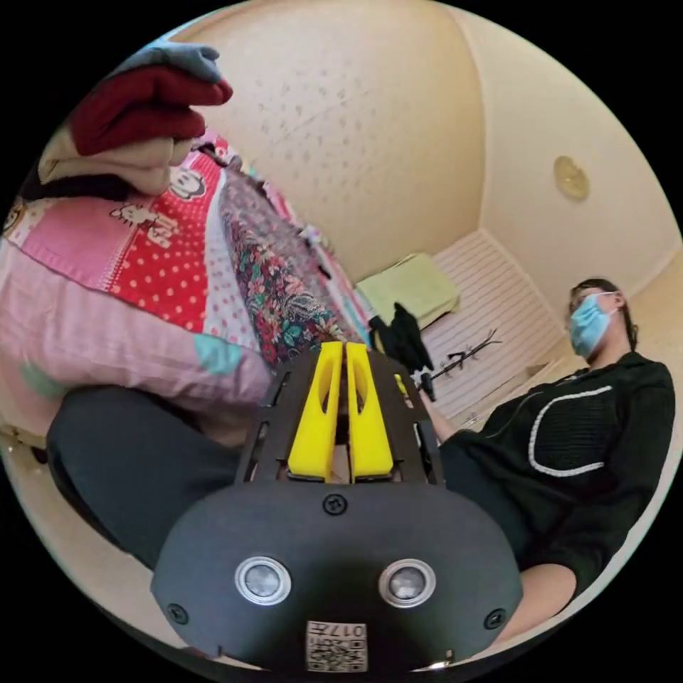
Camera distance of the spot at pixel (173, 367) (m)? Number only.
0.18
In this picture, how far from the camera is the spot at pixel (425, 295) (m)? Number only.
2.84
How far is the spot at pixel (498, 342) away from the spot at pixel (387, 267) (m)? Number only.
2.17
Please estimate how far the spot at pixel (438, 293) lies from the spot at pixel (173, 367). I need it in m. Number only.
3.19
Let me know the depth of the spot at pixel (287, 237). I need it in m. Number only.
0.87
